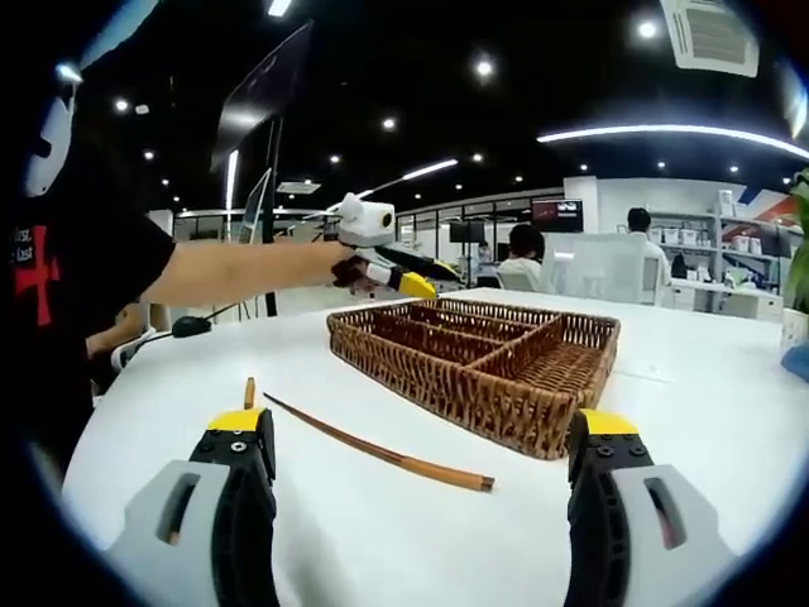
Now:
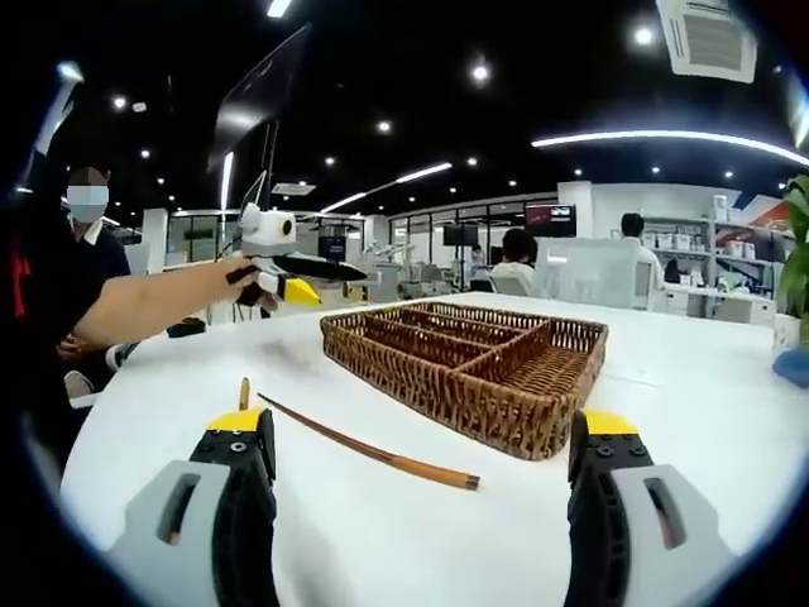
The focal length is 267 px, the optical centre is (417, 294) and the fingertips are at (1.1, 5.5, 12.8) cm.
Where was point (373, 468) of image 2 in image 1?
[380, 469]
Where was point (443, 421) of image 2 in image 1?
[454, 420]
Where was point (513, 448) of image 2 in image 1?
[528, 447]
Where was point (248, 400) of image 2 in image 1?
[253, 399]
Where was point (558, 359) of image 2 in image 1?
[569, 355]
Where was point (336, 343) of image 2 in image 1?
[344, 340]
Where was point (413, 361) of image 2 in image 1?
[424, 358]
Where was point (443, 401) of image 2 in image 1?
[454, 399]
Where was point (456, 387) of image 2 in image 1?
[469, 385]
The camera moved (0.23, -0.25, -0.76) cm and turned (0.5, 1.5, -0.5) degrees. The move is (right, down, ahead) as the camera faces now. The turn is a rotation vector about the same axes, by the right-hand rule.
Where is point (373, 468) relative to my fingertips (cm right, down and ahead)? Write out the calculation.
Match in image 1: (380, 469)
Lens distortion: too large to triangulate
Depth by eye ≈ 15.6 cm
Right of the camera ≈ -3.1 cm
Down from the camera ≈ 12.2 cm
Offset = (right, down, depth) − fingertips = (-3.1, 12.2, 15.6) − (1.1, 5.5, 12.8) = (-4.2, 6.7, 2.8) cm
Between the fingers? no
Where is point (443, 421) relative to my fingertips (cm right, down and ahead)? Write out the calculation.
Match in image 1: (454, 420)
Lens distortion: small
Corrected for the turn = (454, 420) rotated by (-0.5, -1.5, 0.5) degrees = (446, 423)
Shift in x = 446 − 443 = 3 px, too small to triangulate
Depth by eye ≈ 20.8 cm
Right of the camera ≈ 2.2 cm
Down from the camera ≈ 10.8 cm
Offset = (right, down, depth) − fingertips = (2.2, 10.8, 20.8) − (1.1, 5.5, 12.8) = (1.1, 5.3, 8.0) cm
Between the fingers? no
